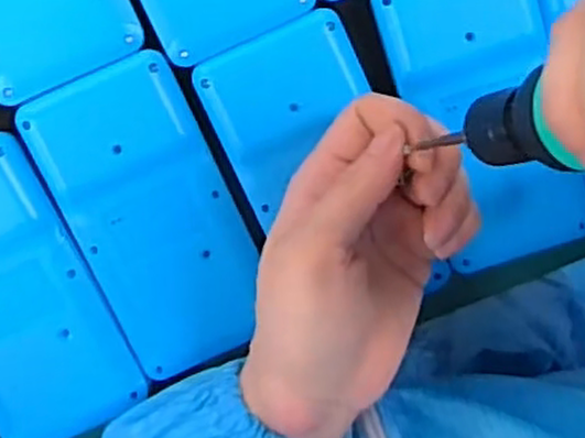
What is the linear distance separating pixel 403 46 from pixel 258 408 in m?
0.16

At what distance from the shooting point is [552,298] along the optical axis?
0.50 meters

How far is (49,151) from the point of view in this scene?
34.9cm

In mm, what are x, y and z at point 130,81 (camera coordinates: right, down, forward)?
(-69, -59, 345)

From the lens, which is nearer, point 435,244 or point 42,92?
point 435,244

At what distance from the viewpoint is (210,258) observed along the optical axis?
36.6 centimetres

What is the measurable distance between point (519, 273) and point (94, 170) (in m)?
0.21

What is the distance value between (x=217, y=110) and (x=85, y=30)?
0.07m

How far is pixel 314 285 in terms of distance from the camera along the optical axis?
0.28m

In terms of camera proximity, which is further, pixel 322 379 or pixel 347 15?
pixel 347 15

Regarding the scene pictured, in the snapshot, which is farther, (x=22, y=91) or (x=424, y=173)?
(x=22, y=91)

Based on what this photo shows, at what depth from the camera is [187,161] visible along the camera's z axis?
35.6cm

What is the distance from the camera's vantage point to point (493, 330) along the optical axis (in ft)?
1.49

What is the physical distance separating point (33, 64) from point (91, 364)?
0.14m

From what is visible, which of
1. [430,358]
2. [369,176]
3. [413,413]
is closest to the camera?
[369,176]

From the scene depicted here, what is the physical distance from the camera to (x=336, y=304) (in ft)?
0.94

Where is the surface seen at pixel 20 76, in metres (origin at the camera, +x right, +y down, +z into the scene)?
(-0.116, -0.061, 0.347)

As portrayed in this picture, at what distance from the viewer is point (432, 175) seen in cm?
29.5

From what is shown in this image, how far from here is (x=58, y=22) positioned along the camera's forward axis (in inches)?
13.56

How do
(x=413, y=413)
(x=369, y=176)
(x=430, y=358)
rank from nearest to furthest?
(x=369, y=176) < (x=413, y=413) < (x=430, y=358)

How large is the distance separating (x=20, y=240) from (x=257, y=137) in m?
0.11

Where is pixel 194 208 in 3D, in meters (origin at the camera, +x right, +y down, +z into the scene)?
(-0.044, -0.005, 0.361)

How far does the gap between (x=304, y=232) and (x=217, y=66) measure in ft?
0.33
